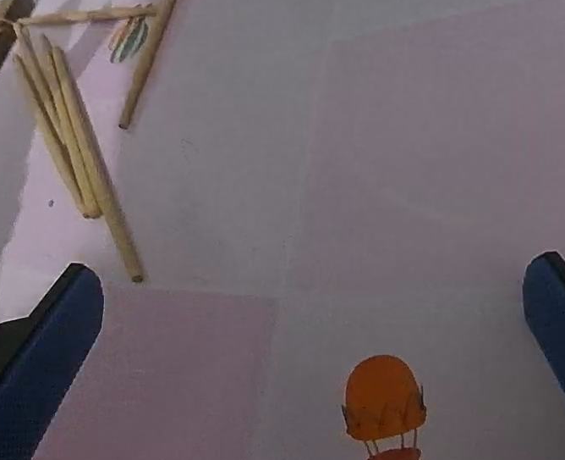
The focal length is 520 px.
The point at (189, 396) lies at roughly 0.154 m from the camera.
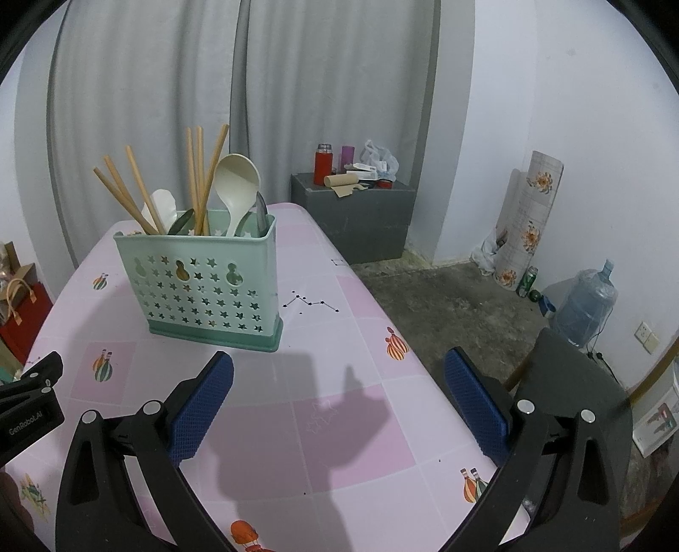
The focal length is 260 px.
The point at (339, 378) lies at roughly 0.260 m from the camera.
